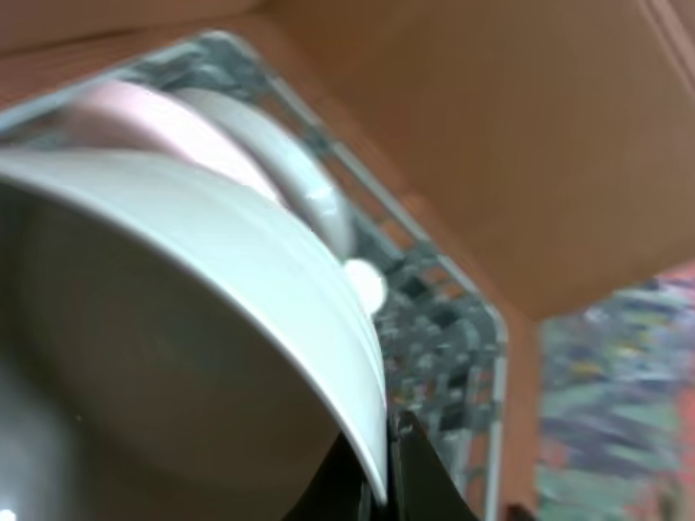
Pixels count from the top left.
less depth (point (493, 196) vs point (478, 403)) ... point (478, 403)
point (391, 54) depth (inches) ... 29.9
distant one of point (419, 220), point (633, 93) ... point (419, 220)
